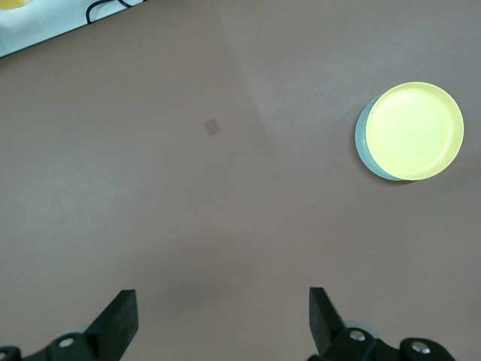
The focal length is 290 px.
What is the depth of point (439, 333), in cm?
60.7
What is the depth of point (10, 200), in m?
0.621
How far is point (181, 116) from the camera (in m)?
0.596
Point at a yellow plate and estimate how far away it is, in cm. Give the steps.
Position in the image: (415, 130)
Edges: (355, 131), (464, 131)
Apparent span = 464 - 355 = 109 px
Actual span: about 19.8 cm
Distance = focal length * actual span / apparent span = 290 * 19.8 / 109 = 52.7 cm
